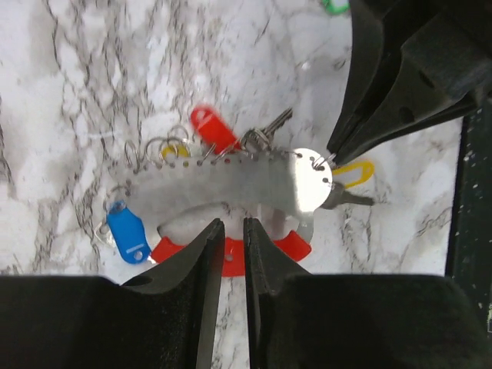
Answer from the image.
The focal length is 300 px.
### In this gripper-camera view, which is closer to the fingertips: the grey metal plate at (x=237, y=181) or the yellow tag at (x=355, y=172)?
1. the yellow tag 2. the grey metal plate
2

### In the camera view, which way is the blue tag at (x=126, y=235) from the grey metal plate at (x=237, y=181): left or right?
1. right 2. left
2

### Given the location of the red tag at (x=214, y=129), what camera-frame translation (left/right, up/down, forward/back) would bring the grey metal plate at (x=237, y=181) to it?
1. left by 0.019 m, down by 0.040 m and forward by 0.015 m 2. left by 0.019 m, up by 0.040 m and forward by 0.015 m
2

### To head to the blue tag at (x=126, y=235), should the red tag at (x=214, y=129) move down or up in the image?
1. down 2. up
1

